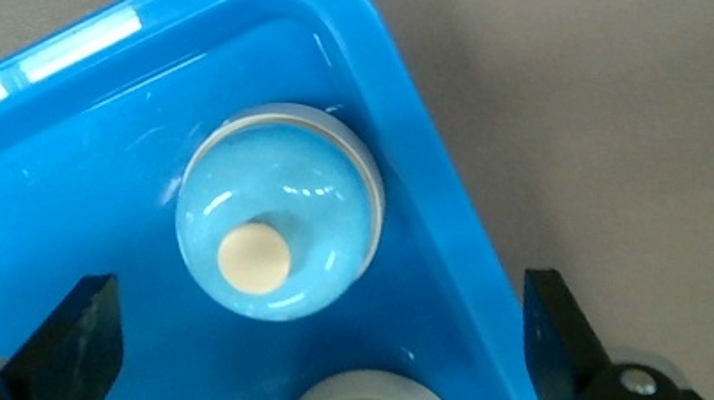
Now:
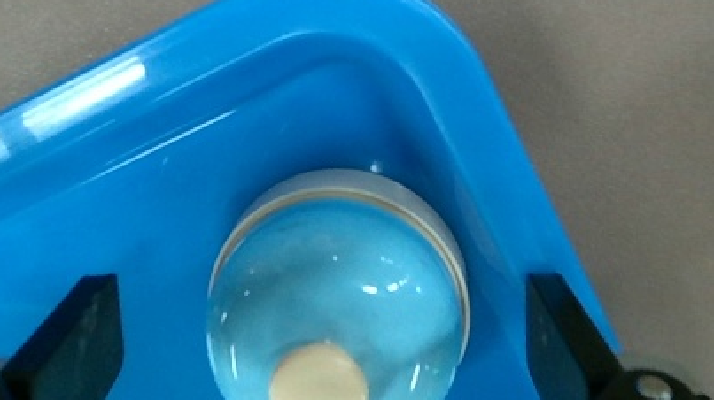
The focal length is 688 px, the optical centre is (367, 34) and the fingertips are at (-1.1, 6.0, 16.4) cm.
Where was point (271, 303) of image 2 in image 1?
[223, 197]
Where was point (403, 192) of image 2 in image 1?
[331, 121]
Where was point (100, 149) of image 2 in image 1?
[93, 86]
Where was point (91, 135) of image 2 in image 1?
[87, 70]
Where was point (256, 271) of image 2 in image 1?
[213, 176]
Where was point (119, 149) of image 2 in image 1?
[109, 86]
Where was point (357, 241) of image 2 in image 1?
[289, 153]
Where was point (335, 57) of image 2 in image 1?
[280, 14]
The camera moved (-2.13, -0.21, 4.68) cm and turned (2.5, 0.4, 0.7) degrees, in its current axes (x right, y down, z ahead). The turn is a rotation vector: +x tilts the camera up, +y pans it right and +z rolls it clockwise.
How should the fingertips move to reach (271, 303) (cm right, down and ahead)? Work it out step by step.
Same point in image 1: (223, 197)
Lens distortion: small
Without the rotation = (223, 197) rotated by (-2.5, -0.4, -0.7) degrees = (219, 231)
Parallax in y = 231 - 303 = -72 px
Pixels from centre = 231 - 34 = 197 px
Depth = (focal length × move down - pixels from centre × move ahead) / parallax = (688 × (-0.21) - 197 × 4.68) / (-72) = (-144.48 - 921.96) / (-72) = -1066.44 / (-72) = 14.8 cm
Right of the camera = (x - centre x) × depth / focal length = (271 - 367) × 14.8 / 688 = -2.1 cm
Down from the camera = (y - centre y) × depth / focal length = (303 - 34) × 14.8 / 688 = 5.8 cm
From the fingertips = (right, down, depth) - fingertips = (-2.1, 5.8, 14.8) - (-1.1, 6.0, 16.4) = (-1.0, -0.2, -1.6) cm
If I closed now, would that point be between the fingertips? yes
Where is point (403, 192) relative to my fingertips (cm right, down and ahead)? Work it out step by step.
Same point in image 1: (331, 121)
Lens distortion: small
Without the rotation = (331, 121) rotated by (-2.5, -0.4, -0.7) degrees = (327, 152)
Parallax in x = 327 - 403 = -76 px
Pixels from centre = 327 - 367 = -40 px
Depth = (focal length × move right - pixels from centre × move ahead) / parallax = (688 × (-2.13) - (-40) × 4.68) / (-76) = (-1465.44 - (-187.2)) / (-76) = -1278.24 / (-76) = 16.8 cm
Right of the camera = (x - centre x) × depth / focal length = (403 - 367) × 16.8 / 688 = 0.9 cm
Down from the camera = (y - centre y) × depth / focal length = (192 - 34) × 16.8 / 688 = 3.9 cm
From the fingertips = (right, down, depth) - fingertips = (0.9, 3.9, 16.8) - (-1.1, 6.0, 16.4) = (2.0, -2.1, 0.4) cm
If I closed now, would that point be between the fingertips? no
